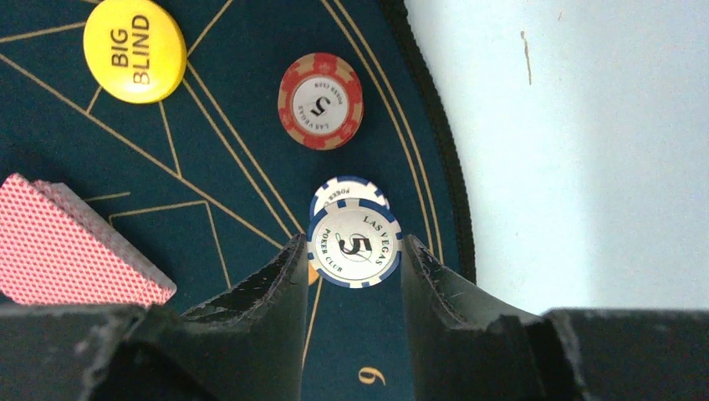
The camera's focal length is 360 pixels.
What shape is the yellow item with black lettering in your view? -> Round, like a disc
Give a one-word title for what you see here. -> Poker
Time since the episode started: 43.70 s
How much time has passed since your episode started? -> 43.70 s have passed since the episode started.
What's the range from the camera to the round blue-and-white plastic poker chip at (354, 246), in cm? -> 14.6
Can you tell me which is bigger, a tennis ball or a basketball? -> A basketball
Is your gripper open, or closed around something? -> It is closed around a blue-and-white disc, with the fingers held apart by it.
